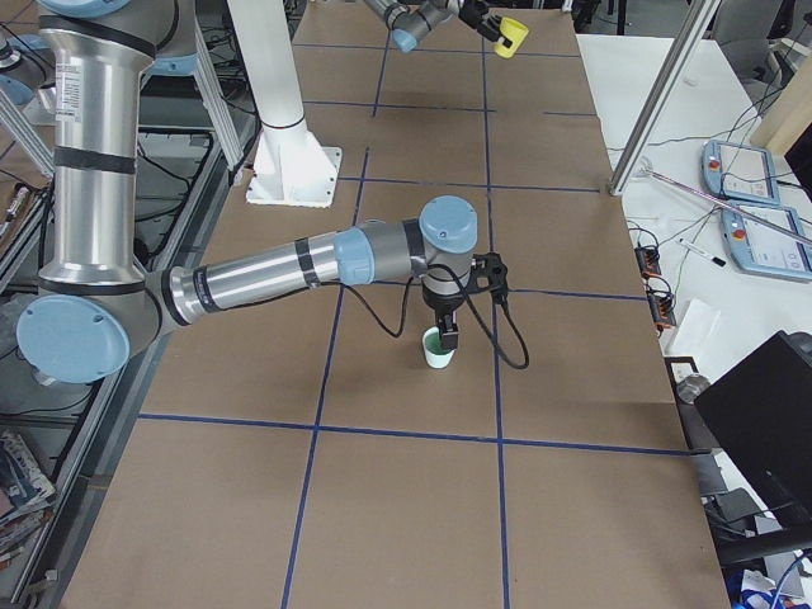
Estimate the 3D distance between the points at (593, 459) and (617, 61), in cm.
187.0
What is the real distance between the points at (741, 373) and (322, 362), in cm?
85.1
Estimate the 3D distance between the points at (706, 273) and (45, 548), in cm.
230.9
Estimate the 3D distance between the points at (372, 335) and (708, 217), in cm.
118.8
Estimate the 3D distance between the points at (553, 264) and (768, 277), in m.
0.676
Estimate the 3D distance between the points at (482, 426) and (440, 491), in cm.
16.5
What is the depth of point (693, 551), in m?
0.886
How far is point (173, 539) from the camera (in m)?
0.897
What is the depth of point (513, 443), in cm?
100.3
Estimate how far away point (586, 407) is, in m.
1.051
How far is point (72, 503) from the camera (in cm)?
172.2
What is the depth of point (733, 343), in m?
1.261
